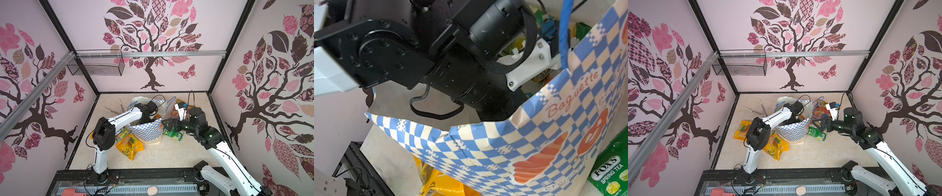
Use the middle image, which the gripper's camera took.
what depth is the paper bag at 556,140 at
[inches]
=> 6.9 in
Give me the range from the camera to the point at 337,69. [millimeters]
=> 190 mm
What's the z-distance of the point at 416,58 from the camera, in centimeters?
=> 19.1 cm
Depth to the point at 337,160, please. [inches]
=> 29.9 in
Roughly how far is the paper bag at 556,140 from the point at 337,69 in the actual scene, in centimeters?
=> 18.7 cm
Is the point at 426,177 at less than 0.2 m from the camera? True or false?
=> false
